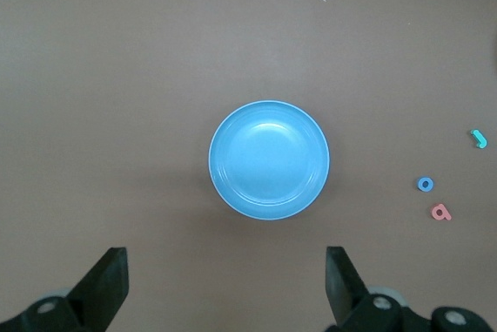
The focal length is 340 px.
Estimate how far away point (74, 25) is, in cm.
56.9
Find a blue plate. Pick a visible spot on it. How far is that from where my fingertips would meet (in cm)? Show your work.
Where the fingertips would meet: at (227, 254), depth ≈ 16.4 cm
Blue plate: at (268, 149), depth ≈ 56.7 cm
Forward = object depth - fingertip depth = 56.7 - 16.4 = 40.3 cm
Right of the fingertips ≈ 4.3 cm
Down from the fingertips ≈ -2.4 cm
Distance = √(forward² + right² + down²) = √(40.3² + 4.3² + (-2.4)²) = 40.6 cm
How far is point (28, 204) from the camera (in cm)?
58.8
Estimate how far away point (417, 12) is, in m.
0.552
